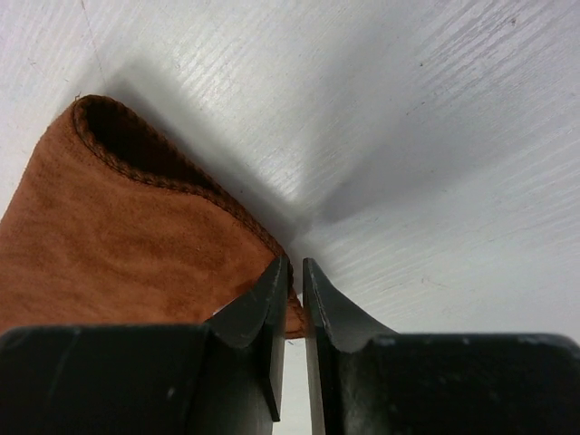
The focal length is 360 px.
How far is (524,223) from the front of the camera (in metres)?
0.137

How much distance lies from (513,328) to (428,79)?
0.440 ft

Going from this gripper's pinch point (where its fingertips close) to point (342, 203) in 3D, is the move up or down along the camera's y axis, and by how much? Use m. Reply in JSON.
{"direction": "up", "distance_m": 0.026}

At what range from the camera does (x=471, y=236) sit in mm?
146

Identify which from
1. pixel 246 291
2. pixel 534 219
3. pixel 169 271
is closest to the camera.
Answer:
pixel 246 291

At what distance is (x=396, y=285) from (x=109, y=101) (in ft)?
0.473

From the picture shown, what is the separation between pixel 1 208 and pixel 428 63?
227 mm

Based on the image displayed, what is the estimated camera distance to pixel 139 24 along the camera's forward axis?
119mm

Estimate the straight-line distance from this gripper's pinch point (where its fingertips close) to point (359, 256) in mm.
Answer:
34

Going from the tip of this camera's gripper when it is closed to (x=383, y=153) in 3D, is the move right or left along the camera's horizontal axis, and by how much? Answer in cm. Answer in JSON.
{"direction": "right", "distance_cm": 3.3}

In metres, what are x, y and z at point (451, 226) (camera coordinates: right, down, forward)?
(0.063, 0.001, 0.144)

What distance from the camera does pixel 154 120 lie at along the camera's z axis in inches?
5.54

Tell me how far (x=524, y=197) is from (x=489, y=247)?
0.088ft

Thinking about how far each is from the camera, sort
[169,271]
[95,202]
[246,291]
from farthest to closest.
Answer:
[169,271], [95,202], [246,291]

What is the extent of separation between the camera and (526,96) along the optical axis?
0.109 metres

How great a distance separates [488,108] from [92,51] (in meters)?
0.138

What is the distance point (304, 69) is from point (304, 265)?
77 millimetres

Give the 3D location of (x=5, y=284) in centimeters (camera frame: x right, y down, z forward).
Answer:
(-18.8, 3.9, 22.7)

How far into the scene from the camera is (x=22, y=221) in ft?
0.589

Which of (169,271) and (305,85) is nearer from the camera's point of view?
(305,85)

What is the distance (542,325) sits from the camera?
0.170 metres

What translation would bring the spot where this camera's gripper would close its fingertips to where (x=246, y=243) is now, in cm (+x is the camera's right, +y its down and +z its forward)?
(-2.1, -0.9, 1.2)

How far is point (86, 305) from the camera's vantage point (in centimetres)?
22.9

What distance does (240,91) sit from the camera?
0.126 m

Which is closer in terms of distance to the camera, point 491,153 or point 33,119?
point 491,153

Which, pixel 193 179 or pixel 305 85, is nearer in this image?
pixel 305 85

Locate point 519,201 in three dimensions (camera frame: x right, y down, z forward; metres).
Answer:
(0.083, -0.008, 0.132)
